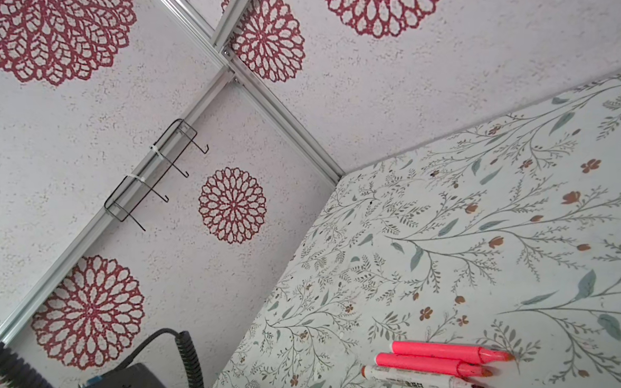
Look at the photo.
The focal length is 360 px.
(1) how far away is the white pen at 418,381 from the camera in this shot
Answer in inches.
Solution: ~13.9 in
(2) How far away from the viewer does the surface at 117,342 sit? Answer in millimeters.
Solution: ~630 mm
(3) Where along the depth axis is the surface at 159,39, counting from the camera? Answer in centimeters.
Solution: ~78.4 cm
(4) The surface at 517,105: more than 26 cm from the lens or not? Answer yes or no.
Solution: yes
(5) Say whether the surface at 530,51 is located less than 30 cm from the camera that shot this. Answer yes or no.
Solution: no
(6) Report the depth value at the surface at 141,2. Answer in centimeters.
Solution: ~77.5 cm
